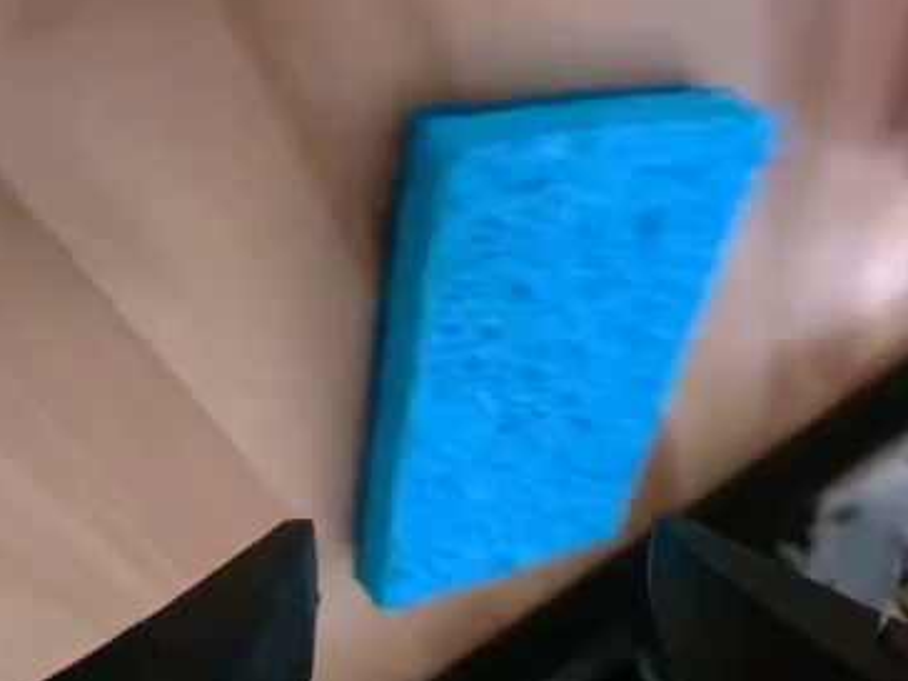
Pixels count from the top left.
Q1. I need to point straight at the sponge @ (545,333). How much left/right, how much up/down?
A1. 0.4 in to the right, then 0.8 in up

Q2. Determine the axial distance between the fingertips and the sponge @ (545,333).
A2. approximately 1.6 in

